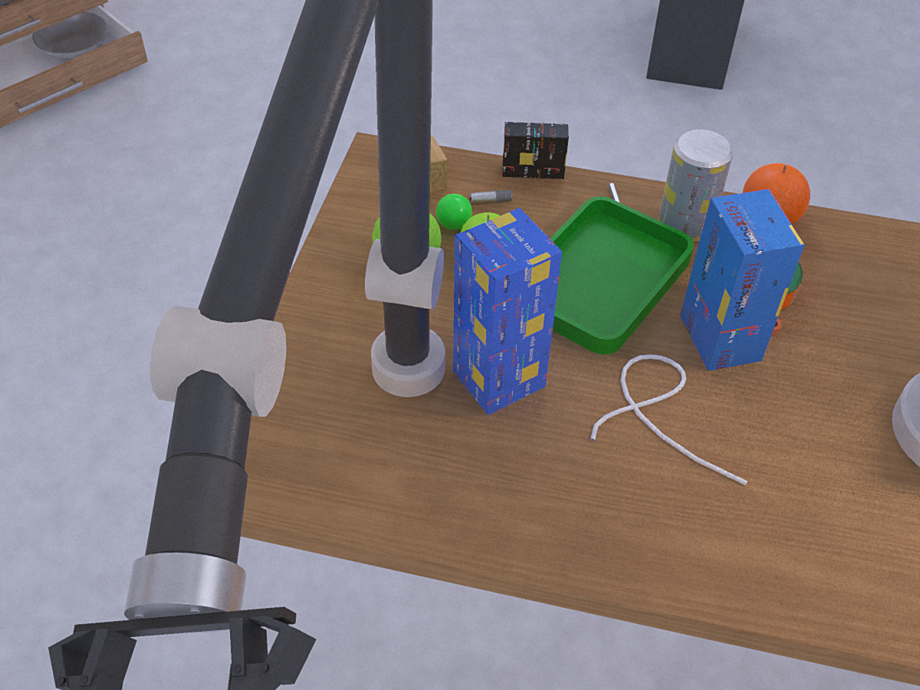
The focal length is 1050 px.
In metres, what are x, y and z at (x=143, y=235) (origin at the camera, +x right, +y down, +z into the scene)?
(-0.692, -0.239, 2.291)

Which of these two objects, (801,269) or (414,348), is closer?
(414,348)

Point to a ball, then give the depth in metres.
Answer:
[453, 211], 1.221 metres

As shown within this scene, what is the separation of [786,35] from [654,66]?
44.6cm

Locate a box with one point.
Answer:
[504, 308]

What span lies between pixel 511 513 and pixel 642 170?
5.275 feet

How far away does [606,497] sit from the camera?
101.3 centimetres

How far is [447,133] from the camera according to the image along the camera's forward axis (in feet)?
8.314

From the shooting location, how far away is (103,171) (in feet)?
7.965

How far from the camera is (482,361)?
1.028 metres

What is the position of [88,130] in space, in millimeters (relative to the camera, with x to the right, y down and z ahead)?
(-896, -517, 2523)

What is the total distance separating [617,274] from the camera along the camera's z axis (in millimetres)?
1205

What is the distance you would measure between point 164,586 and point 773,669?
1.365m

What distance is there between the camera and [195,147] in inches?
97.94

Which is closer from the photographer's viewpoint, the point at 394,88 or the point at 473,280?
the point at 394,88

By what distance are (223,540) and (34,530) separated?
1407 millimetres

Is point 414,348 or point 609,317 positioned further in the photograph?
point 609,317

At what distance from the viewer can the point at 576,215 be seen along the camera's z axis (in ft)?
4.057

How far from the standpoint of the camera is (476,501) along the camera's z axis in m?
1.009
